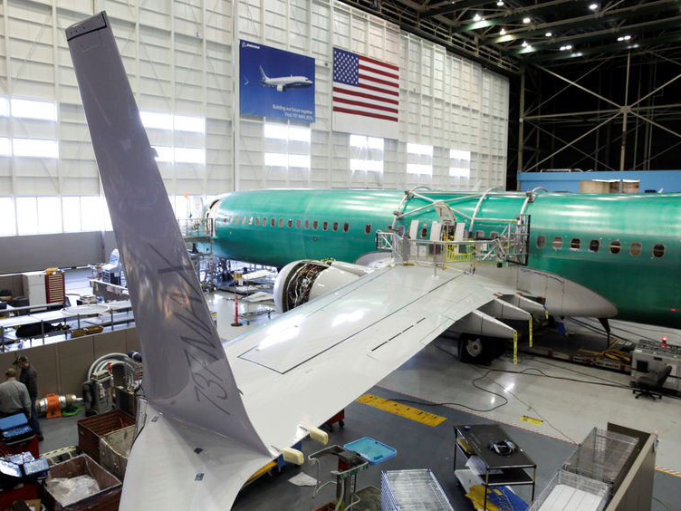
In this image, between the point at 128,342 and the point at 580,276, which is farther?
the point at 580,276

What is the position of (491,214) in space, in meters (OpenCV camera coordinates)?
(4.57, -1.25, 15.74)

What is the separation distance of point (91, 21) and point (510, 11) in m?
43.0

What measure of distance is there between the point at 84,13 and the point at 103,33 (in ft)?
83.2

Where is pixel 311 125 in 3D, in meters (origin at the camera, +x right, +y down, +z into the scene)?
(-1.87, -8.48, 33.83)

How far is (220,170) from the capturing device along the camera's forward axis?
3003 cm

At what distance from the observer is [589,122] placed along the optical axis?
5129 centimetres

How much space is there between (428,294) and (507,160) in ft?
155

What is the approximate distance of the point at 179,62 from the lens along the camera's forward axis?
27440 mm

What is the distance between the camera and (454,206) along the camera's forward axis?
54.9ft

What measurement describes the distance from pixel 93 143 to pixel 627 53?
55165 mm

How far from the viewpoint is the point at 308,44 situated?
3305cm

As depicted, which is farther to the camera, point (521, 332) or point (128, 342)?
point (521, 332)

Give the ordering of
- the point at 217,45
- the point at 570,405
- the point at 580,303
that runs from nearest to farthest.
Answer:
1. the point at 570,405
2. the point at 580,303
3. the point at 217,45

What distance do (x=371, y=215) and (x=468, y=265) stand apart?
5139 mm

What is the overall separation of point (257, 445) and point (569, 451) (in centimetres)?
747

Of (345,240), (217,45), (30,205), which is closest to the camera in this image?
(345,240)

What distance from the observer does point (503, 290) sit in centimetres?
1348

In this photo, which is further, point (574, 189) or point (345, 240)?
point (574, 189)

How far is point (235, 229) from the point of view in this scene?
2340cm

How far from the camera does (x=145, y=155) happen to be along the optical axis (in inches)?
143

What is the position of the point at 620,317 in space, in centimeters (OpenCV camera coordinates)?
(747, 166, 1387)

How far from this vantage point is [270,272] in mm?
22593
